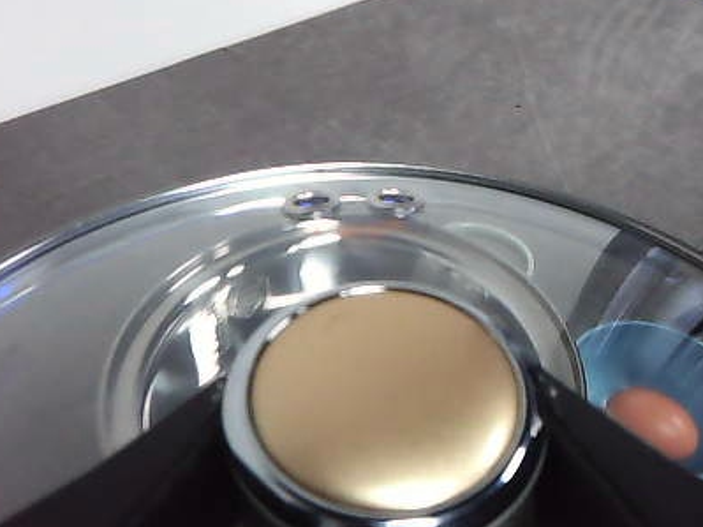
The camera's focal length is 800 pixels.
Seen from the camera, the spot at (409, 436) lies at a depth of 96 millimeters.
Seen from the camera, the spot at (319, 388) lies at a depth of 102 millimeters.
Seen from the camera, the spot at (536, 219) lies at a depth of 196 millimeters.
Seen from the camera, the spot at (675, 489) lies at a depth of 89 millimeters.
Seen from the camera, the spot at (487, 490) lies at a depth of 92 millimeters.
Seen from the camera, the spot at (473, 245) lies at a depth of 182 millimeters.
